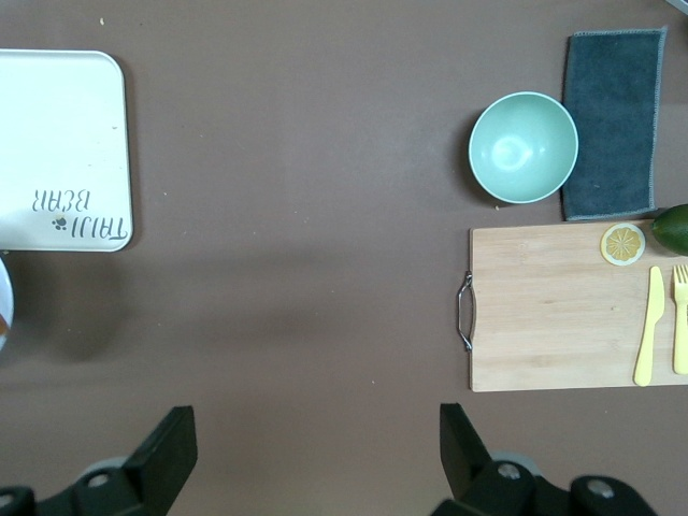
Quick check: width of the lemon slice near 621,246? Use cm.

5.7 cm

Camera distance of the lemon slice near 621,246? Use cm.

55.8 cm

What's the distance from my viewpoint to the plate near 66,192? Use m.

0.577 m

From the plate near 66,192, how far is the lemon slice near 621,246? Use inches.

30.3 in

